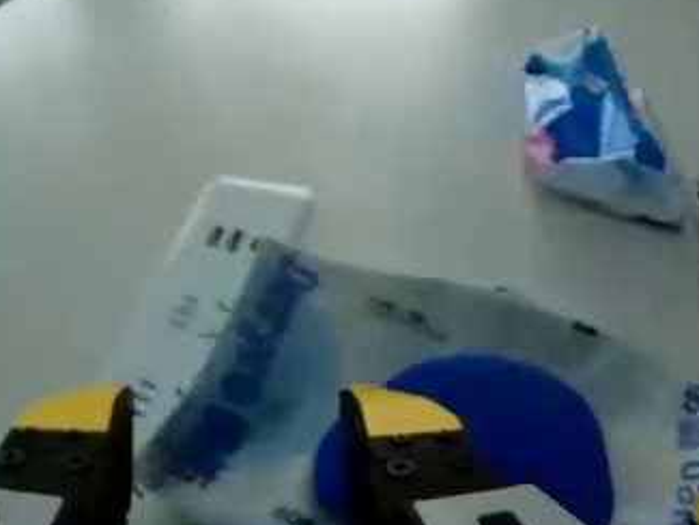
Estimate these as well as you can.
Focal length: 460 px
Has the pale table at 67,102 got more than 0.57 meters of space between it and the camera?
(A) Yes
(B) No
(B)
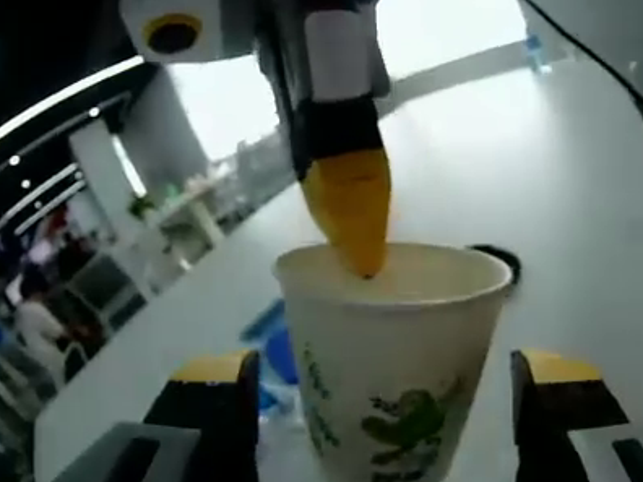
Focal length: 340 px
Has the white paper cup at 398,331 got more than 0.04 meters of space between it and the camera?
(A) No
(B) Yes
(B)
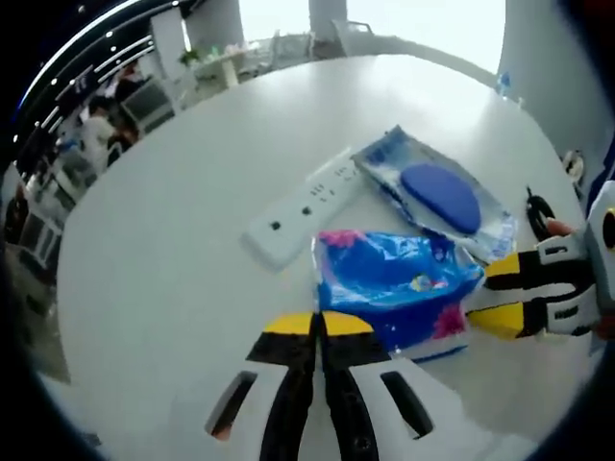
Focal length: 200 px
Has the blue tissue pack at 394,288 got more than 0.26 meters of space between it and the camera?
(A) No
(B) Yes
(A)
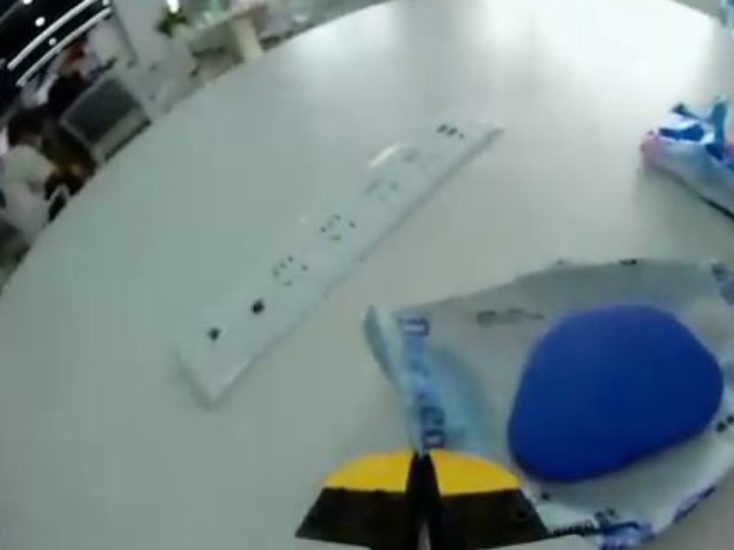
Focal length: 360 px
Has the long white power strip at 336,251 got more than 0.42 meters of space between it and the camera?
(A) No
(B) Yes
(A)
